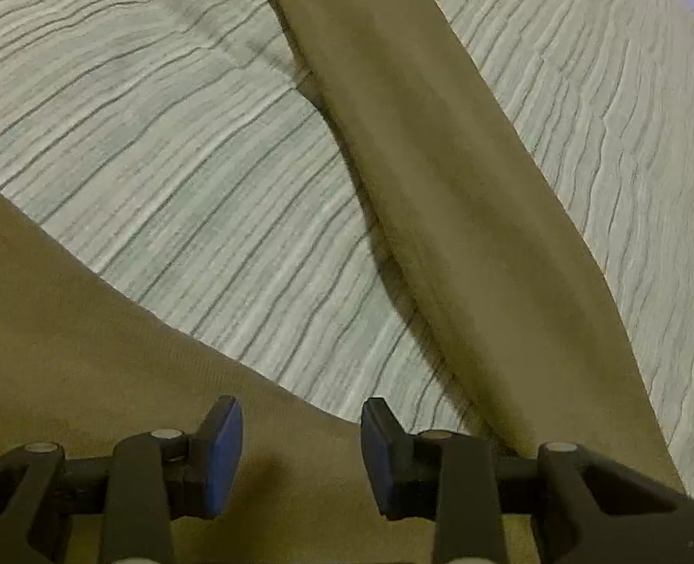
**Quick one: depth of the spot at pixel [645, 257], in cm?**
46.2 centimeters

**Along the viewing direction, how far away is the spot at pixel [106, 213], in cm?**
21.5 centimeters

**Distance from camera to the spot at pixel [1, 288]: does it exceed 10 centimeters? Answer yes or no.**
Yes

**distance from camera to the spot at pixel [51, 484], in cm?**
7.9 centimeters

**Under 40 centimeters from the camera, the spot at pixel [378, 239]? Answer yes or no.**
Yes

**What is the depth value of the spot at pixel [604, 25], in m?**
0.612 meters

